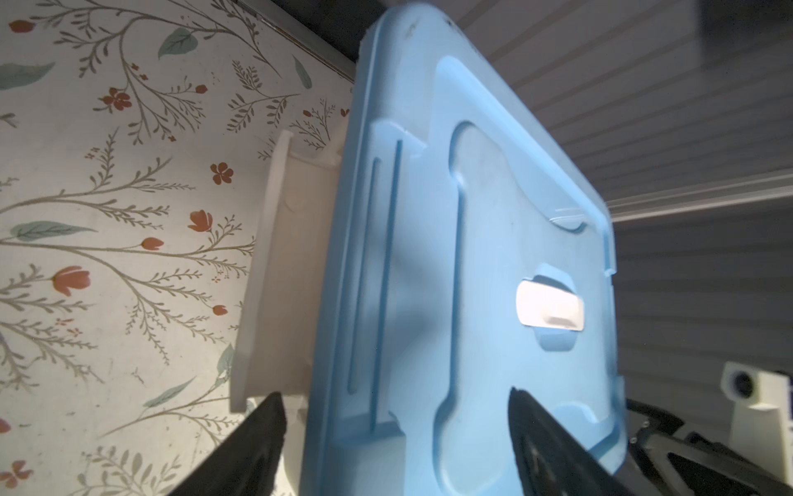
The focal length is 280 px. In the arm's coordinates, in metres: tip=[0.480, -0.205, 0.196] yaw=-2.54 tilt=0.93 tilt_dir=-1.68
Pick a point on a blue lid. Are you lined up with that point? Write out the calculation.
Blue lid: at (469, 211)
Where the gripper would land if lowered straight down: (388, 406)
Offset right in the image ≈ 0.047 m
Offset up in the image ≈ 0.074 m
Image right, in the arm's axes = (cos(yaw), sin(yaw)) = (cos(-2.54), sin(-2.54)) = (-0.824, -0.566)
Image up, in the arm's axes = (-sin(yaw), cos(yaw)) = (0.566, -0.824)
Move = offset right × image right + offset up × image up = 0.047 × (-0.824, -0.566) + 0.074 × (0.566, -0.824) = (0.003, -0.088) m
Target = tip + move = (0.480, -0.205) + (0.003, -0.088) = (0.483, -0.293) m
Distance to move = √(0.003² + (-0.088)²) = 0.088 m
Lined up (within 0.02 m)? 0.088 ≥ 0.02, so no
